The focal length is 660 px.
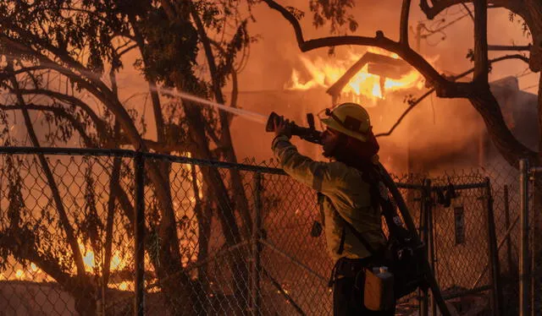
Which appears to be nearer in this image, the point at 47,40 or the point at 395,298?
the point at 395,298

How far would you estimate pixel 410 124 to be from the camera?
823 inches

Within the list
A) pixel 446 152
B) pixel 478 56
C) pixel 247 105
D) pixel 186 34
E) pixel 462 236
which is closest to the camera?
pixel 462 236

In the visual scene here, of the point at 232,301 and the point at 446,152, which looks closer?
the point at 232,301

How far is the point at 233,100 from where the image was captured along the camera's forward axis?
1623 centimetres

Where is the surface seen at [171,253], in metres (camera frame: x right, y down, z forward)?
(-1.94, 1.87, 12.94)

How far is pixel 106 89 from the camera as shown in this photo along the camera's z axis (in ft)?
42.8

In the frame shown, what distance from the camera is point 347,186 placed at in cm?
382

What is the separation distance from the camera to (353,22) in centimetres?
1414

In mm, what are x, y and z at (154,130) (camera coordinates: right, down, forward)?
(-4018, -950, 22891)

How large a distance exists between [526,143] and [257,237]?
1873 centimetres

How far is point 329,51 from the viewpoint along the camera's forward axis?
1274 cm

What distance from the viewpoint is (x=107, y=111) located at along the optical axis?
14.0 m

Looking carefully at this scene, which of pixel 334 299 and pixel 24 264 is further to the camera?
pixel 24 264

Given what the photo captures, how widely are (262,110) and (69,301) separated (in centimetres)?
1103

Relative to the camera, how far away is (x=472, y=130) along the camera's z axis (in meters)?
20.5

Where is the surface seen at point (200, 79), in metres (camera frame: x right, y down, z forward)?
(-1.44, -1.62, 13.53)

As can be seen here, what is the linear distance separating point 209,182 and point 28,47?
13.8ft

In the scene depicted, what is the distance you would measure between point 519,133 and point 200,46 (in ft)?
37.2

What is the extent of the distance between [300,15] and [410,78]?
8.02m

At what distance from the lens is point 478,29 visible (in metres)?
10.5

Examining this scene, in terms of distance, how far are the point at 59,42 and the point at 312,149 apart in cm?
1065

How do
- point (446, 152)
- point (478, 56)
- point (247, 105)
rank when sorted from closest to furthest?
point (478, 56), point (446, 152), point (247, 105)
